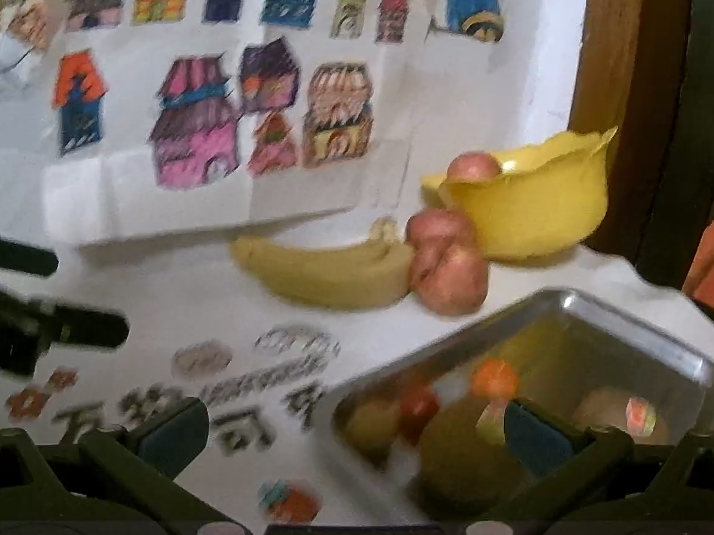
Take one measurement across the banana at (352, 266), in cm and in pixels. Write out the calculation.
Physical span ≈ 12.5 cm
Edge pixels: (256, 277), (410, 261)
Span in pixels = √((410 - 256)² + (277 - 261)²) = 155 px
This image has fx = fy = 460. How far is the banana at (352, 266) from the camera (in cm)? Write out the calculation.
Distance from the camera = focal length · physical span / span in pixels = 460 · 12.5 / 155 = 37.1 cm
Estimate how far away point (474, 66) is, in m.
0.480
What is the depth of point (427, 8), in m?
0.404
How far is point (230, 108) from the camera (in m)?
0.347
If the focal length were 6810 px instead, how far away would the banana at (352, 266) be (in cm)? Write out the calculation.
Distance from the camera = focal length · physical span / span in pixels = 6810 · 12.5 / 155 = 549.2 cm
